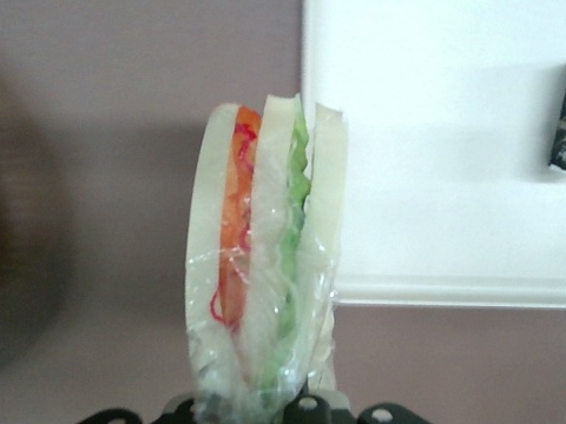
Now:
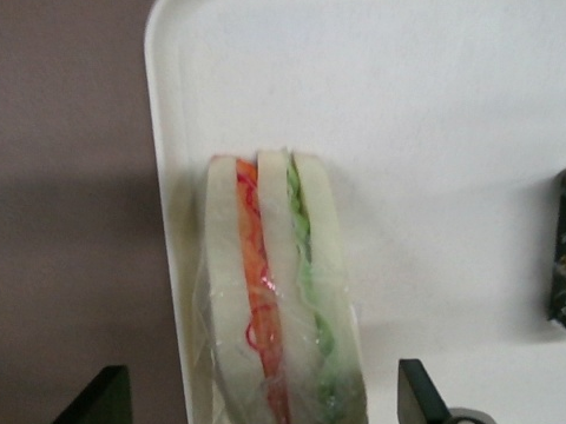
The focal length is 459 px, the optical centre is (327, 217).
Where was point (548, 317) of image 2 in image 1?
[549, 162]
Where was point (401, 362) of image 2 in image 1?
on the gripper
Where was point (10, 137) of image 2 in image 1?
out of view
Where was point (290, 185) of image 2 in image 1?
moved
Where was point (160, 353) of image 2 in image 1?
hidden
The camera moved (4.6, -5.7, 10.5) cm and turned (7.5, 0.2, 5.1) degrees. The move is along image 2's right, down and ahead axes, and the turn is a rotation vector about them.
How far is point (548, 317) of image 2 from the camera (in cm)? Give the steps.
In image 1: (549, 162)
Lens distortion: small
Without the rotation = (549, 162) rotated by (-7.5, -0.2, -5.1) degrees = (542, 203)
Shift in y = 203 - 317 = -114 px
Pixels from centre = 203 - 217 = -14 px
Depth = (focal length * move down - pixels from centre * move ahead) / shift = (459 * (-5.7) - (-14) * 10.5) / (-114) = (-2616.3 - (-147)) / (-114) = -2469.3 / (-114) = 21.7 cm
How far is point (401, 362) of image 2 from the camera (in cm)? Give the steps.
In image 1: it moves with the camera, so can't triangulate
Depth ≈ 14.4 cm
